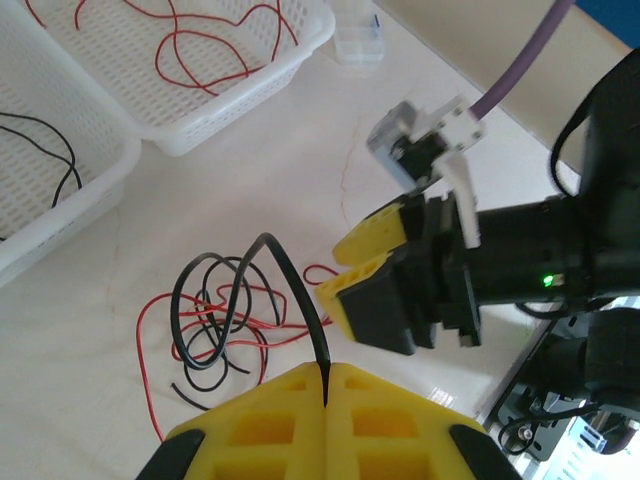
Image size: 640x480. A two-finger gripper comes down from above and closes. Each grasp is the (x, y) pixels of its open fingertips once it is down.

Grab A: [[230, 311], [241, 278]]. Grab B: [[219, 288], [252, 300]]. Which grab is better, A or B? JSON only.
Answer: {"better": "B", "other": "too_narrow"}

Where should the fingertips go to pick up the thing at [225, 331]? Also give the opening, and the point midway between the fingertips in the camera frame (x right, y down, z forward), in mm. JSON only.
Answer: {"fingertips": [[216, 308], [244, 318]], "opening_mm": 30, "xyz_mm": [-92, 76, 402]}

